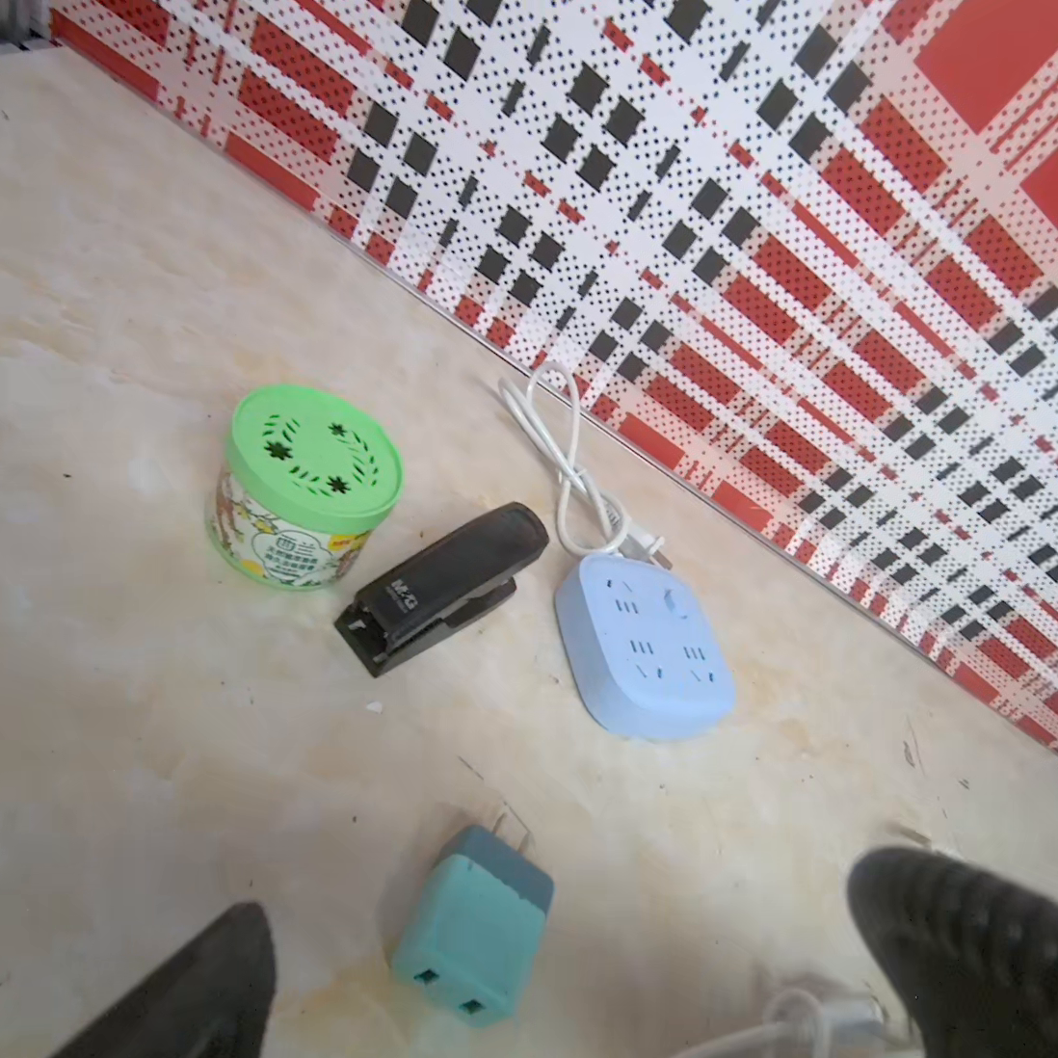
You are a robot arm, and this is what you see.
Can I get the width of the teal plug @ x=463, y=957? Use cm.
4.3
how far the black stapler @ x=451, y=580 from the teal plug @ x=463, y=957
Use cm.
13.5
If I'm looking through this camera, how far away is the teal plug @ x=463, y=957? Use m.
0.209
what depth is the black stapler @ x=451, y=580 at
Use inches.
11.1
